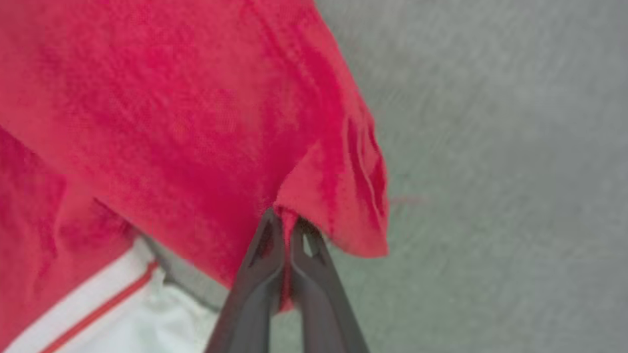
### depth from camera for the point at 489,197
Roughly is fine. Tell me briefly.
Roughly 0.16 metres from the viewpoint.

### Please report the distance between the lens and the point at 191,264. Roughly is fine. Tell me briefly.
Around 0.14 metres.

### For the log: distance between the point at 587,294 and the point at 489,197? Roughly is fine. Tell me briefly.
Close to 0.08 metres.

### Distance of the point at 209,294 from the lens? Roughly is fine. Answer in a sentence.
It's roughly 0.14 metres from the lens.

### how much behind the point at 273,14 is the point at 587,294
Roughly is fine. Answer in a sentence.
It's 0.06 metres farther away.

